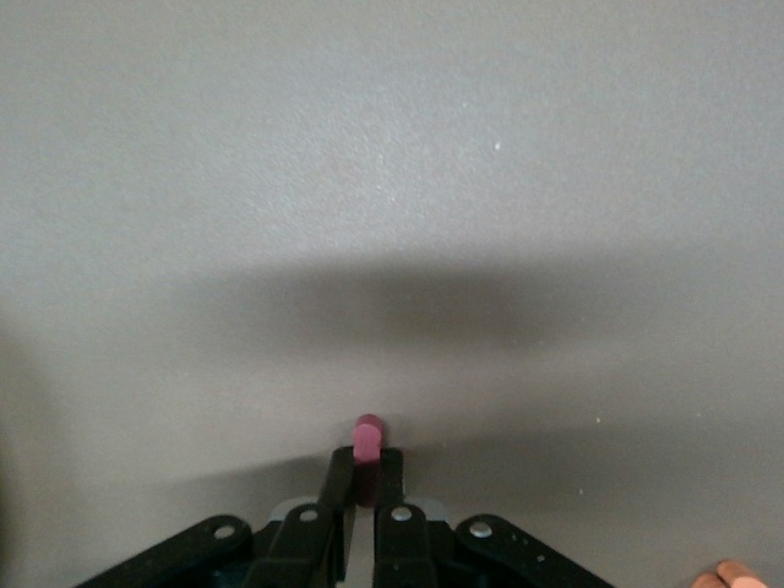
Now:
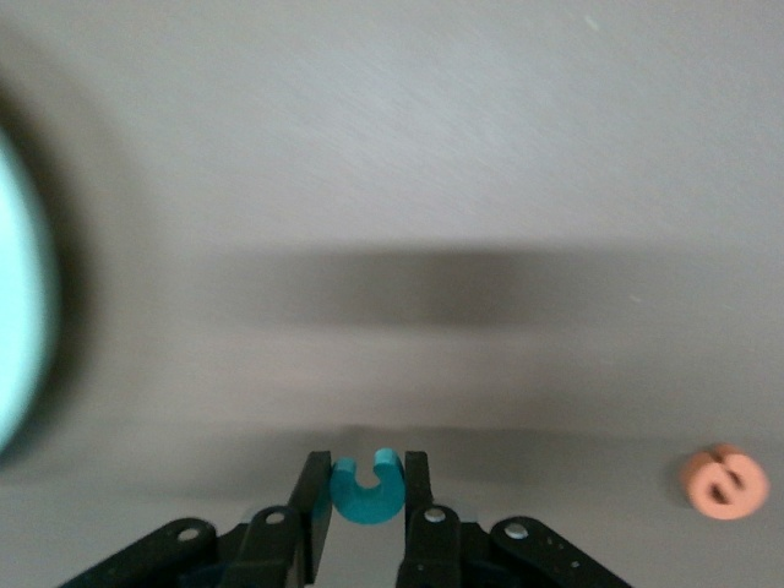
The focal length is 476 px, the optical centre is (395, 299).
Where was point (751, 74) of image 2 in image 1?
[670, 182]
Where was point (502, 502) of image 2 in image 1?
out of view
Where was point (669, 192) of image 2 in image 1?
[613, 310]
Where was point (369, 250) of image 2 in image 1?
[306, 414]
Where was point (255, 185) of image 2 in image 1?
[172, 363]
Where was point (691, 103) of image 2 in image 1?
[617, 217]
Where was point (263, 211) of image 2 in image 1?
[185, 388]
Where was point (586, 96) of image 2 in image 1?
[507, 224]
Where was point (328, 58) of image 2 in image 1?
[230, 222]
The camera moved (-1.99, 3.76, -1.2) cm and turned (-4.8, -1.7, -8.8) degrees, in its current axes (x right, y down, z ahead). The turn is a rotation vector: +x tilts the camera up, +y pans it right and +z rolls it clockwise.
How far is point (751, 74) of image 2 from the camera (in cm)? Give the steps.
In image 1: (670, 182)
Lens distortion: small
Without the rotation = (670, 182) rotated by (4.8, 1.7, 8.8) degrees = (714, 183)
Disparity in y = 183 − 74 = 109 px
Pixels from centre = 183 − 299 = -116 px
Depth = (focal length × move down − pixels from centre × move ahead) / disparity = (476 × 3.76 − (-116) × (-1.2)) / 109 = (1789.76 − 139.2) / 109 = 1650.56 / 109 = 15.1 cm
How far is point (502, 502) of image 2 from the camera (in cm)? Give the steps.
In image 1: out of view, so can't triangulate
Estimated depth ≈ 18.7 cm
